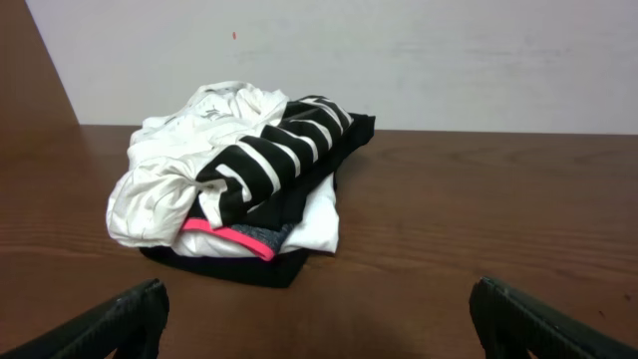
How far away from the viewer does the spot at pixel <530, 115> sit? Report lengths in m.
0.573 meters.
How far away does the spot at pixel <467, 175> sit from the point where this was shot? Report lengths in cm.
46.8 centimeters.
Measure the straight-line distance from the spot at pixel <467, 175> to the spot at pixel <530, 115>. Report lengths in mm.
221 millimeters.
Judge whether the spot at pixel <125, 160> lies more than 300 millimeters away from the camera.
Yes.
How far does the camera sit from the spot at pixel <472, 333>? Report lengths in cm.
26.0 centimeters.
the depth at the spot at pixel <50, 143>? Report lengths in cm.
58.1 centimeters.
